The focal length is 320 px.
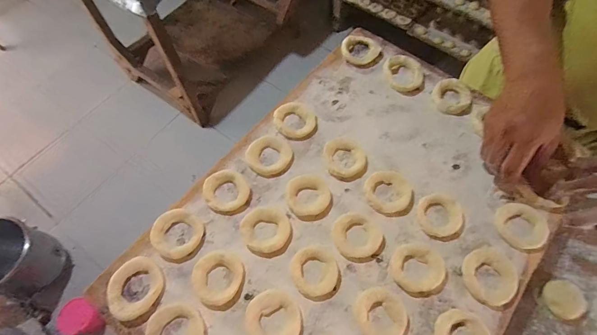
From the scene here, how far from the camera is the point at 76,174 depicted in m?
1.71

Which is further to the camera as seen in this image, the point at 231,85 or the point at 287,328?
the point at 231,85

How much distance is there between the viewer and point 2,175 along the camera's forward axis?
1.60 m

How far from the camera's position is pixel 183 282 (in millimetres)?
410

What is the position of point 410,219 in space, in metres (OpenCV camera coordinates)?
(0.154, 0.072, 0.436)

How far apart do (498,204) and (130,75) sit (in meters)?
1.97

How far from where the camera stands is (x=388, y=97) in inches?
20.72

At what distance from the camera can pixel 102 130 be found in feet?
6.04

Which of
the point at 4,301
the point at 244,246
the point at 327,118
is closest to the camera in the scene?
the point at 244,246

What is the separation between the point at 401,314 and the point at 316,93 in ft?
1.14

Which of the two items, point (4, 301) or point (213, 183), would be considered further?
point (4, 301)

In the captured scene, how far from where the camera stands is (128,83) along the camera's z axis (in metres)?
1.85

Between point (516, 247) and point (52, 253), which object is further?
point (52, 253)

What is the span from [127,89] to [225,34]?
2.173ft

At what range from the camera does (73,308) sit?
47.86 inches

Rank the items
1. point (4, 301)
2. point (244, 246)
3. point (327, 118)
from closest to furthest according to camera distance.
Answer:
point (244, 246), point (327, 118), point (4, 301)

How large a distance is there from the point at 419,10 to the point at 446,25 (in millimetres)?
187

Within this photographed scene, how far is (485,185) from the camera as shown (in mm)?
457

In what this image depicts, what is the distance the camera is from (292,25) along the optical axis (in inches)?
72.17

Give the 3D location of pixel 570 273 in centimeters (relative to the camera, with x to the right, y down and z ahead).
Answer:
(37.6, 14.7, 44.0)

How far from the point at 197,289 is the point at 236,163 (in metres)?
0.18

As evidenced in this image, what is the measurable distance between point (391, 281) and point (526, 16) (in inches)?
16.09

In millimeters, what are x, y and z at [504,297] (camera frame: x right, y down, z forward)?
(250, 158, 386)
